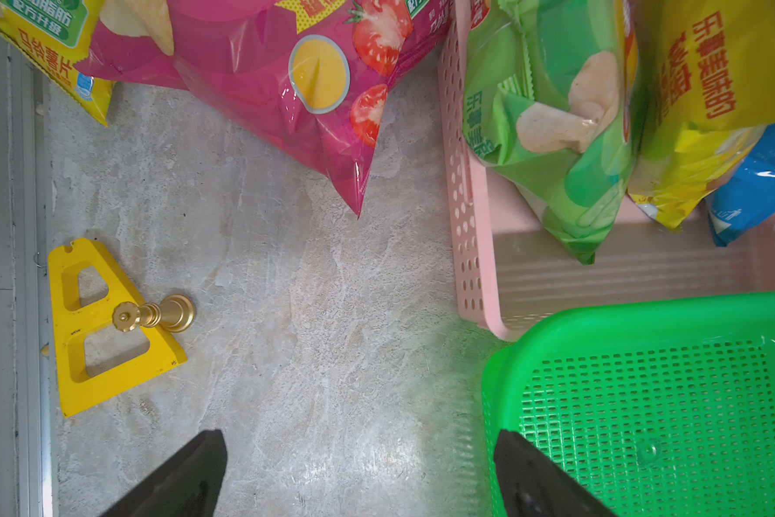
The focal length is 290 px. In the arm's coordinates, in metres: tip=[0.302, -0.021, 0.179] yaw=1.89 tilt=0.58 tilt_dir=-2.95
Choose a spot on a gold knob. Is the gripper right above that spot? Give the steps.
Gold knob: pixel (153, 314)
Going straight down, the gripper lands at: (347, 353)
Gap right in the picture ≈ -0.141 m
Gap up in the picture ≈ 0.034 m
Picture right, in the arm's axes = (cos(yaw), sin(yaw)) = (cos(1.89), sin(1.89)) = (-0.314, 0.949)
Picture up, in the arm's axes = (-sin(yaw), cos(yaw)) = (-0.949, -0.314)
Move = gap right × picture right + gap up × picture up = -0.141 × (-0.314, 0.949) + 0.034 × (-0.949, -0.314) = (0.012, -0.144) m
New position = tip + move = (0.302, -0.021) + (0.012, -0.144) = (0.314, -0.165) m
Length of the move = √(0.012² + (-0.144)²) = 0.144 m
Lined up (within 0.02 m)? 0.144 ≥ 0.02, so no
